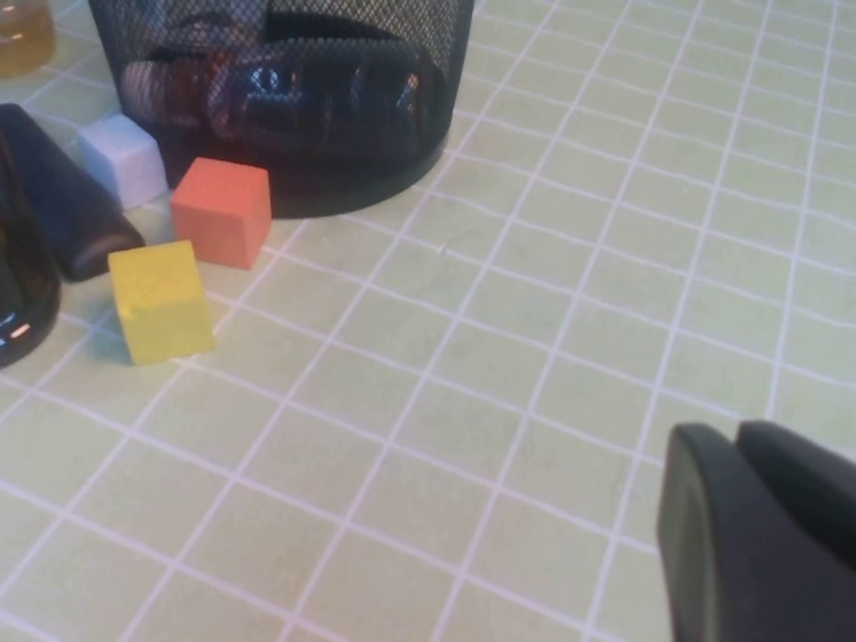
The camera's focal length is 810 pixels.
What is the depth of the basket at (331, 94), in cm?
43.4
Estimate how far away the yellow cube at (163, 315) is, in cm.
35.8
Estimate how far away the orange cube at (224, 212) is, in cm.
40.9
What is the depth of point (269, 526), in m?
0.314
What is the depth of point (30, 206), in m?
0.397
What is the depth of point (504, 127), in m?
0.499
